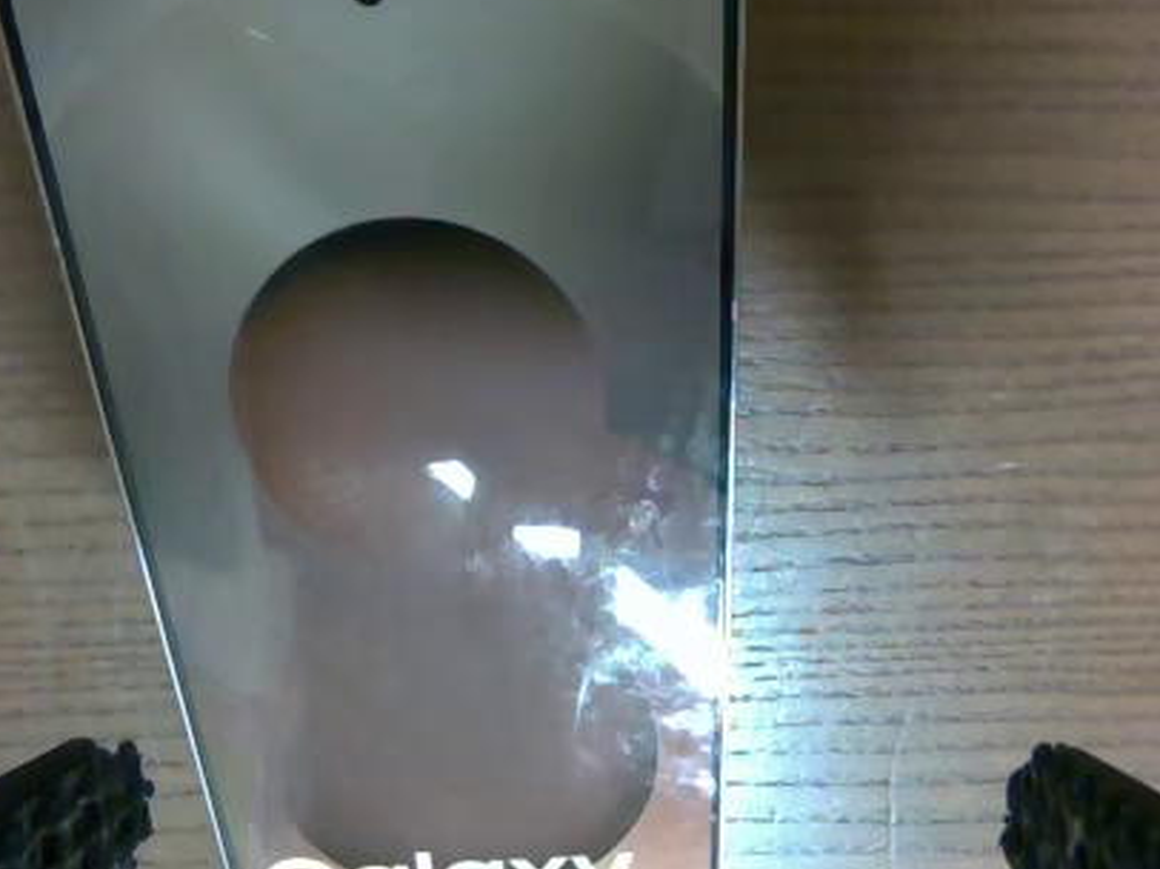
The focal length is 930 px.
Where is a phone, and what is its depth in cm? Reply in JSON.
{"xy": [384, 152], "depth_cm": 10.1}
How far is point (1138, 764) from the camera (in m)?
0.15
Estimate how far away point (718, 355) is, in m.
0.11
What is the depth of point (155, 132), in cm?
10.0
